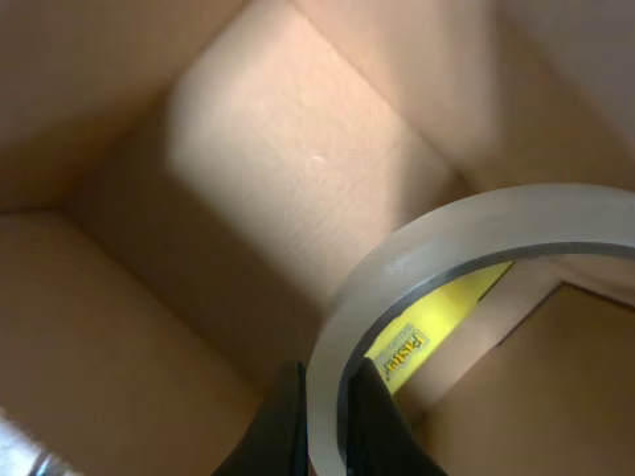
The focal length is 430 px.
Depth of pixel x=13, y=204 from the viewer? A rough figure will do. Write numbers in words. One hundred forty-seven millimetres.
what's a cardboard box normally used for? storing or shipping things
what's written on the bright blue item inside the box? the item with writing on it is yellow, not blue, and the letters look like "crisp".
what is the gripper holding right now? can't tell for sure from this view
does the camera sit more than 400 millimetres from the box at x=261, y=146 No.
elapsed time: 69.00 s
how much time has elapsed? 69.00 seconds have elapsed.
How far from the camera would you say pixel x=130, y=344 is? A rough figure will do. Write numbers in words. One hundred fifty-two millimetres.
